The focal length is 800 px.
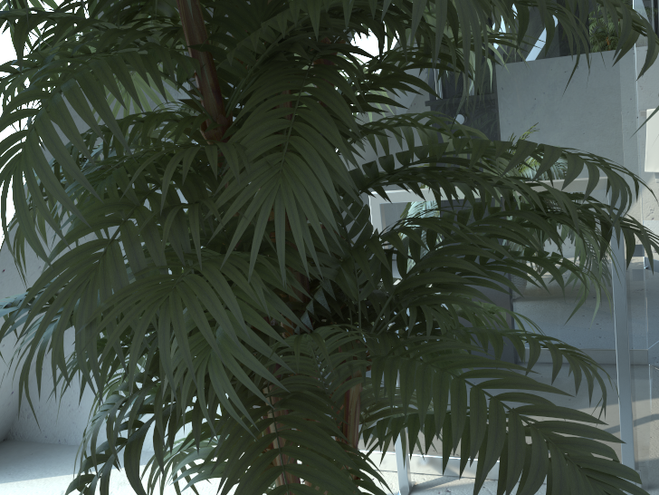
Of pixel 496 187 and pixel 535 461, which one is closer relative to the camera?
pixel 535 461

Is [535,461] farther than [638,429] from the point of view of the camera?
No

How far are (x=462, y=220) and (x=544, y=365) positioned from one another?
126cm

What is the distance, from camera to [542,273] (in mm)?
1193

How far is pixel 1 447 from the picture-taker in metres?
2.96

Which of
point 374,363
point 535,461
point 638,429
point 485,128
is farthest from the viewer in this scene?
point 638,429

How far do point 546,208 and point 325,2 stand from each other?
0.49 metres

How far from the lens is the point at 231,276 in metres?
0.74

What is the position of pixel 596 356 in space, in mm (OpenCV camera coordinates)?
(706, 288, 2127)

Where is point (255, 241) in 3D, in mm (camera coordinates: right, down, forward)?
(-68, -5, 744)

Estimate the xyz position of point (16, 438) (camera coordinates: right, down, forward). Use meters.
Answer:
(-1.18, 0.72, 3.01)

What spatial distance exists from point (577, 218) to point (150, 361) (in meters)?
0.54

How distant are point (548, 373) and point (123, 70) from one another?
1.70 m

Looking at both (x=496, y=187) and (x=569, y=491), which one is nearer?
(x=569, y=491)

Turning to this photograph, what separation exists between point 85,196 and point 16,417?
8.11 feet

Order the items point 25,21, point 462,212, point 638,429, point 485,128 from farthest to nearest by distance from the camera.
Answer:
point 638,429 → point 485,128 → point 462,212 → point 25,21

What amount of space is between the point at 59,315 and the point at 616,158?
154cm

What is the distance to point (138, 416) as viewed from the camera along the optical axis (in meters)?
1.05

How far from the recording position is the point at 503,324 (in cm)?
112

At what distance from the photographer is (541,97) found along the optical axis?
2044mm

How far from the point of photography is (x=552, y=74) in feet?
6.64

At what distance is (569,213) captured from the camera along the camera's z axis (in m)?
1.07

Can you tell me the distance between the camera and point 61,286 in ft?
2.38
